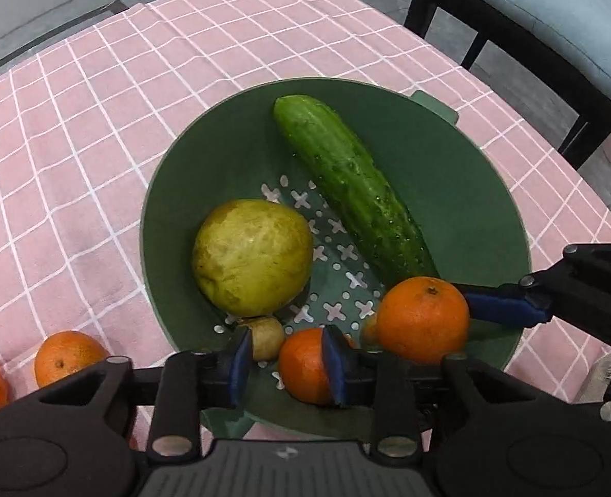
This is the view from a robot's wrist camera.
Please identify which of point [170, 335] and point [89, 88] is nearest the camera.
[A] point [170, 335]
[B] point [89, 88]
Answer: [A]
Would point [493, 11] be farther from the viewpoint than point [75, 72]?
[A] Yes
[B] No
Answer: [A]
how far away is point [514, 258] from the camera in this shot
[A] 18 inches
[B] 12 inches
[C] 7 inches
[D] 5 inches
Answer: [C]
how far away is point [208, 362] from the camera in this shot
[A] 4 inches
[B] 7 inches
Answer: [A]
what is distance of point [345, 59] to the camera
[A] 29 inches
[B] 7 inches
[C] 14 inches
[D] 3 inches
Answer: [C]
I want to know how far point [493, 11] is from point [75, 72].
[A] 16 inches
[B] 32 inches
[C] 46 inches
[D] 22 inches
Answer: [D]
